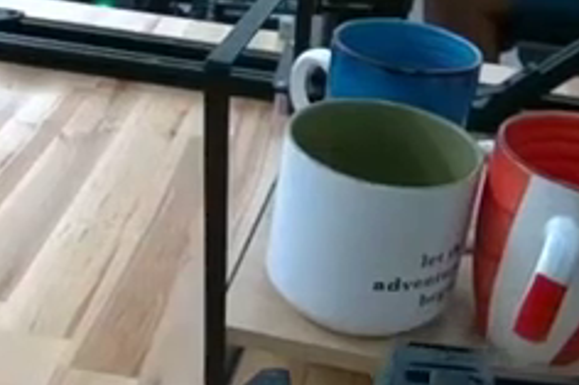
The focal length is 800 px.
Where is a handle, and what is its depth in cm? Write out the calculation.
Location: (563, 234)
Opposite edges: (529, 340), (570, 219)
Size in the image = √((570 - 529)² + (340 - 219)²) = 128 px
True size ≈ 5.6 cm
Distance from the camera = focal length × true size / size in the image = 800 × 5.6 / 128 = 35.0 cm
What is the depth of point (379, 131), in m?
0.418
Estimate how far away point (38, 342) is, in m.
0.438
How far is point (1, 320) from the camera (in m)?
0.449
